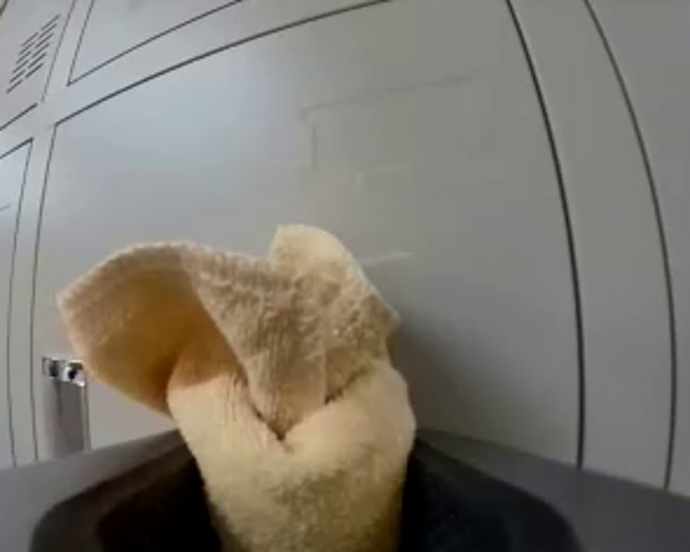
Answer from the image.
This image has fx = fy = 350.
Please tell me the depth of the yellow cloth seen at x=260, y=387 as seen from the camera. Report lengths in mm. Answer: 69 mm
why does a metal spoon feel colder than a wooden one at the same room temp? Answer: Metal conducts heat away from your hand faster than wood does.
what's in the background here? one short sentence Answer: There are grey metal locker or cabinet doors behind.
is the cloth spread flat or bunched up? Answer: bunched up
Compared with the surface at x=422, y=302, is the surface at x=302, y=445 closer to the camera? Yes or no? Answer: yes
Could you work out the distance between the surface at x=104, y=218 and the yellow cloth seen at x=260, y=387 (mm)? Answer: 139 mm
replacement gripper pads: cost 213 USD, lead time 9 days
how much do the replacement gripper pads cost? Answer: 213 USD
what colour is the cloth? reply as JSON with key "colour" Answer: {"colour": "pale yellow"}
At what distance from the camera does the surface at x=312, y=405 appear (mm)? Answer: 70 mm
